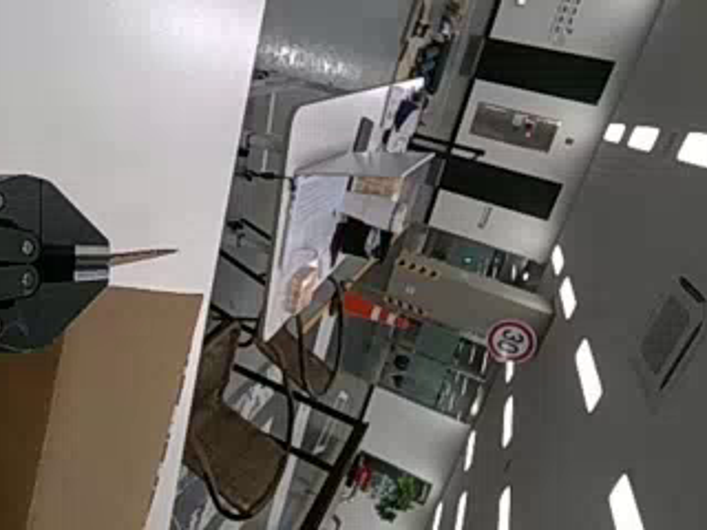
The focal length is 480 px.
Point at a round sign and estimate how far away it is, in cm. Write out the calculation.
Location: (509, 338)
Endpoints: (487, 341), (535, 341)
Size in pixels = 535 − 487 = 48 px
Actual size ≈ 44.5 cm
Depth = focal length × actual size ÷ size in pixels = 480 × 44.5 ÷ 48 = 445.0 cm
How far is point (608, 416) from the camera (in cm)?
422.7
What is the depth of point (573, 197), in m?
9.472
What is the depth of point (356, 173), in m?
1.016
